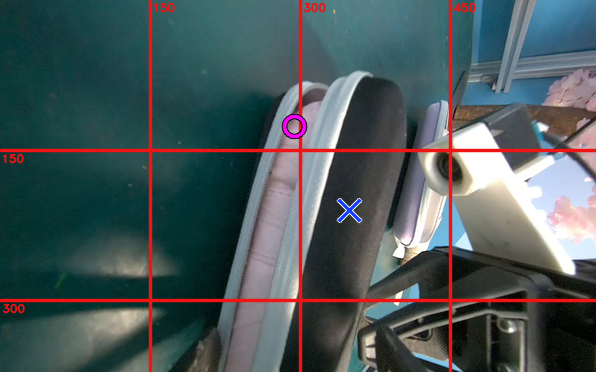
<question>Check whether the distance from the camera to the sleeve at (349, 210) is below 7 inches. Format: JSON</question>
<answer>{"estimate": true}</answer>
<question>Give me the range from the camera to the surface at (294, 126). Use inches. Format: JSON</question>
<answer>{"estimate_in": 3.6}</answer>
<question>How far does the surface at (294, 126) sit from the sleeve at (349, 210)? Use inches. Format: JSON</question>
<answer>{"estimate_in": 1.5}</answer>
